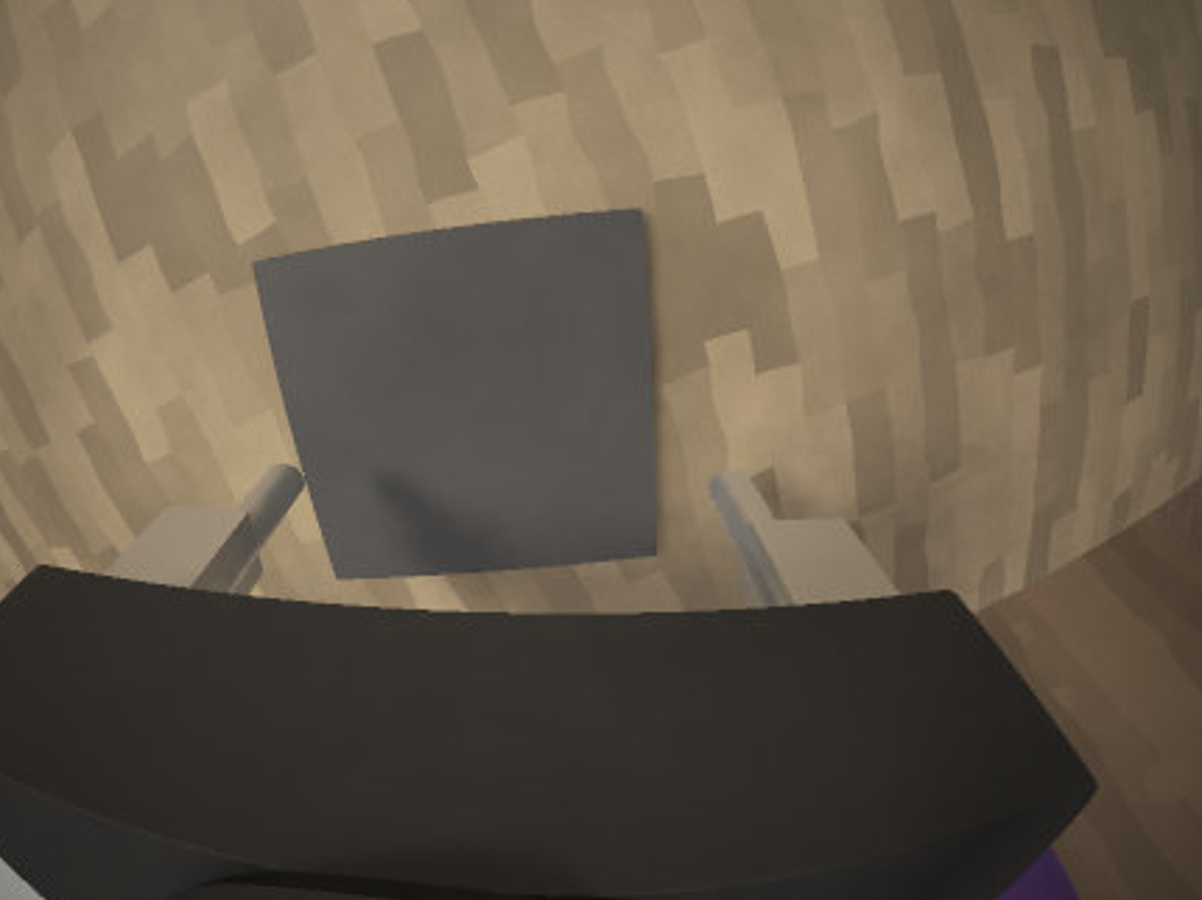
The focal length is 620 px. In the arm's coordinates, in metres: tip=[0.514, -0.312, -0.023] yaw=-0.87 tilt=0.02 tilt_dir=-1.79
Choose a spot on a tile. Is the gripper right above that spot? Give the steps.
Tile: at (471, 395)
Spot straight below the gripper: (508, 431)
Offset right in the picture ≈ -0.011 m
Offset up in the picture ≈ 0.010 m
Picture right, in the arm's axes = (cos(yaw), sin(yaw)) = (cos(-0.87), sin(-0.87)) = (0.645, -0.764)
Picture up, in the arm's axes = (-sin(yaw), cos(yaw)) = (0.764, 0.645)
Move = offset right × picture right + offset up × picture up = -0.011 × (0.645, -0.764) + 0.010 × (0.764, 0.645) = (0.001, 0.015) m
New position = tip + move = (0.514, -0.312) + (0.001, 0.015) = (0.515, -0.297) m
Distance to move = √(0.001² + 0.015²) = 0.015 m
Lined up (within 0.02 m)? 0.015 < 0.02, so yes
